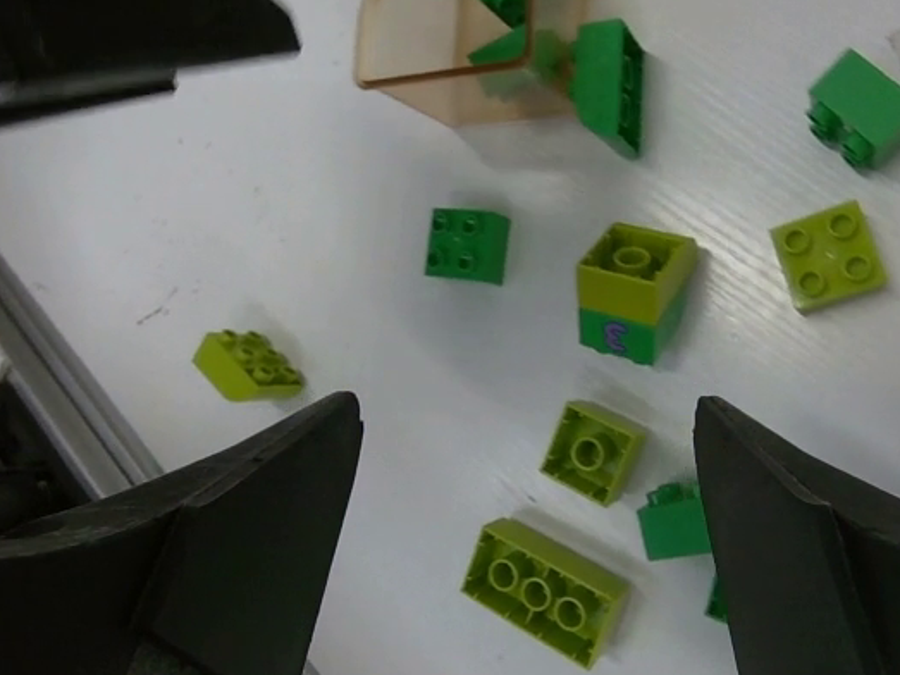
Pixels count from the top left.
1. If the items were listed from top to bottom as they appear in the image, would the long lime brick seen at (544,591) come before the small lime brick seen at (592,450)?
no
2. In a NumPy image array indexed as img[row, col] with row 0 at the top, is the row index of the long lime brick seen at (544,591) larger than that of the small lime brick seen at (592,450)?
yes
